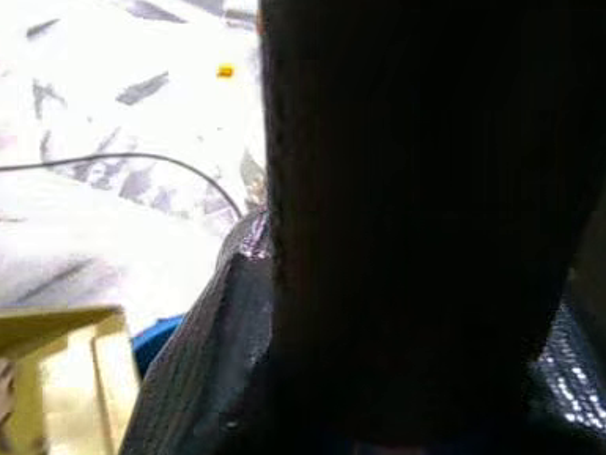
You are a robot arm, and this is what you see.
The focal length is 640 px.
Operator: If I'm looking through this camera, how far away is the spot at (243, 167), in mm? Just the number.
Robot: 1243
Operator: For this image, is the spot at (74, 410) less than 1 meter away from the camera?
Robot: Yes
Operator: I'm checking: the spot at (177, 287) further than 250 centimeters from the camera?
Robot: No
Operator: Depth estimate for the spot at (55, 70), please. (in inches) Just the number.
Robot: 51
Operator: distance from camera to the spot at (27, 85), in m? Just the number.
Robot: 1.25
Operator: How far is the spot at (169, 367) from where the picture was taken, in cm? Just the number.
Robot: 6
